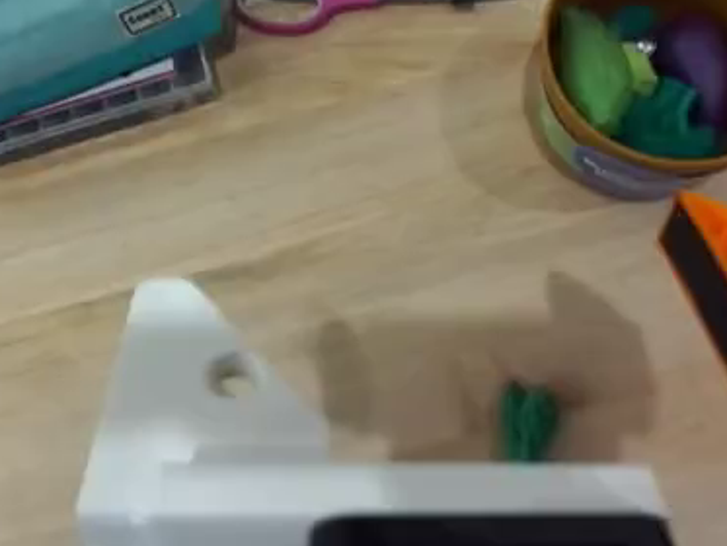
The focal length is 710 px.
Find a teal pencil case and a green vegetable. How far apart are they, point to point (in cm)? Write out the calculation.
Teal pencil case: at (26, 10), depth ≈ 44.1 cm
Green vegetable: at (529, 422), depth ≈ 42.1 cm
Difference across the image ≈ 39.6 cm
Depth difference = 44.1 - 42.1 = 2.0 cm
Total distance = √(difference across the image² + depth difference²) = √(39.6² + 2.0²) = 39.7 cm
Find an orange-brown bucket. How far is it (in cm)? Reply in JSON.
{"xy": [681, 51], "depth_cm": 43.6}
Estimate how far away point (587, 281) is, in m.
0.452
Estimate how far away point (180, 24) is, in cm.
48.6
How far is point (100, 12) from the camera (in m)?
0.448
